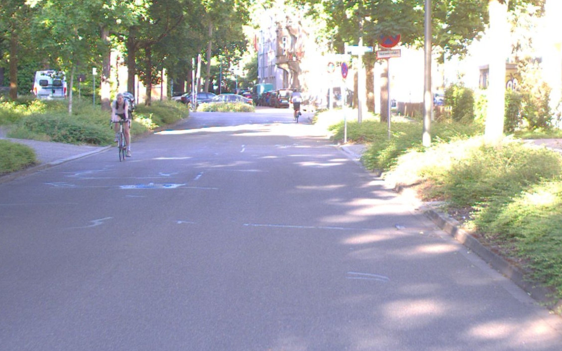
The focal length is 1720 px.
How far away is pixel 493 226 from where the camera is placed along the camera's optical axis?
1851cm

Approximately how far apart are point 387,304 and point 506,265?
3.38 meters

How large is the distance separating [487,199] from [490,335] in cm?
1139

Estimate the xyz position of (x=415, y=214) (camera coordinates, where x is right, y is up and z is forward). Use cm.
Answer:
(174, -50, 2225)

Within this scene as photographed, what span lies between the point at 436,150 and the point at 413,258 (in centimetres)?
1443

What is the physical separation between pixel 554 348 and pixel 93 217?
10884 mm

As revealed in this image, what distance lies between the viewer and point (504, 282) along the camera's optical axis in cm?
1418

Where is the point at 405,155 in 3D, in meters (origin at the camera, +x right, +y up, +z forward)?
(2.30, 0.36, 31.86)

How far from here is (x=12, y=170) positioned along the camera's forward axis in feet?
101

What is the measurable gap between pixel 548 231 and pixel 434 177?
1282 centimetres

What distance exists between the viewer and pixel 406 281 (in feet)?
46.3

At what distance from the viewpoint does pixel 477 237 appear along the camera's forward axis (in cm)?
1878

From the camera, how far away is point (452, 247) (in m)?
17.2

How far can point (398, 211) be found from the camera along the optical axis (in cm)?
2265

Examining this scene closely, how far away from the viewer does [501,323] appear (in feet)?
38.0

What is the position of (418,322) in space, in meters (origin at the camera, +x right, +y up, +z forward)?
(0.92, -0.98, 11.54)

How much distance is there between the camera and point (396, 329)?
11196mm
